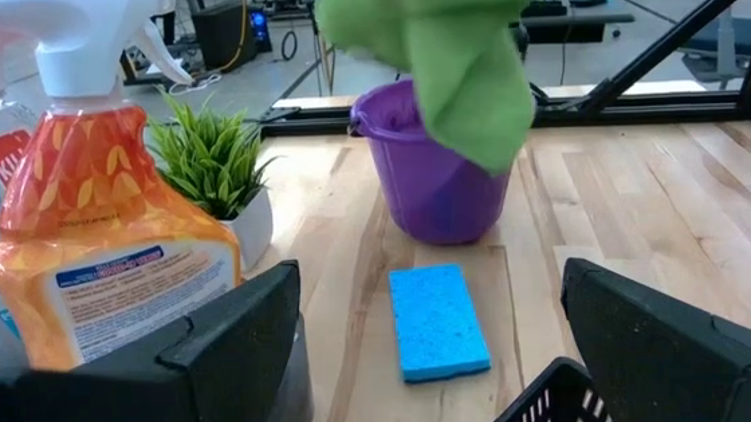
The Euclidean distance from the purple bucket located at (445, 176) to the potted plant located at (216, 169) measures 19.2 cm.
The camera depth at the orange spray bottle located at (89, 224) is 20.0 cm.
The blue sponge located at (439, 320) is roughly 6.2 cm across.
Measured from the camera, the purple bucket located at (445, 176) is 36.0 cm away.
The depth of the potted plant located at (216, 169) is 36.4 cm.
